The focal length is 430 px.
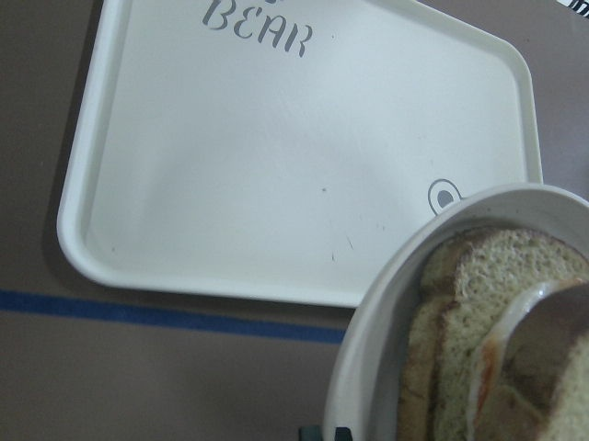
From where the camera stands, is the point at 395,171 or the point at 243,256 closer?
the point at 243,256

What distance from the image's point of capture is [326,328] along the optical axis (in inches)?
11.27

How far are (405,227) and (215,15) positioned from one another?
0.672 ft

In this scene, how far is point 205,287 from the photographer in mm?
254

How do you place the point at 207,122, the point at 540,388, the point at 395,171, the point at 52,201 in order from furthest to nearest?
the point at 395,171 → the point at 207,122 → the point at 52,201 → the point at 540,388

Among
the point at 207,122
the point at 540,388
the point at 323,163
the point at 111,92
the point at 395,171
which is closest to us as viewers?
the point at 540,388

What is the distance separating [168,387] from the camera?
240 millimetres

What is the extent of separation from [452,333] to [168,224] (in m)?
0.167

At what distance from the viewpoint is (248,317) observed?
266mm

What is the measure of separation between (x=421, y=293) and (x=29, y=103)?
234 mm

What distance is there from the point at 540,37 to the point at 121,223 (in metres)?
0.464

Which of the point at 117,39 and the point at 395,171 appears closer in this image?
the point at 117,39

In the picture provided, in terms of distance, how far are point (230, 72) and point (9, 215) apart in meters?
0.161

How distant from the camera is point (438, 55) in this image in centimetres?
38.2

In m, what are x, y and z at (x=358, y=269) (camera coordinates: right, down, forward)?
(0.044, 0.033, 0.300)

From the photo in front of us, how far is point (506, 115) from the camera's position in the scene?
1.328ft

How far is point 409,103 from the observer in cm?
35.3

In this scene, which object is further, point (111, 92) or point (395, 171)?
point (395, 171)

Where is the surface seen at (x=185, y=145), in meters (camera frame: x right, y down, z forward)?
(-0.069, -0.049, 0.269)

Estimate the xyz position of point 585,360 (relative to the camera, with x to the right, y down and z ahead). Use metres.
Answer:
(0.094, 0.045, 0.138)

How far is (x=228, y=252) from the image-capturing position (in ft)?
0.868

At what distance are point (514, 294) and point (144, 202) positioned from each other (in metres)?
0.197

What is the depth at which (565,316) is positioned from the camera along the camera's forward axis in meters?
0.147
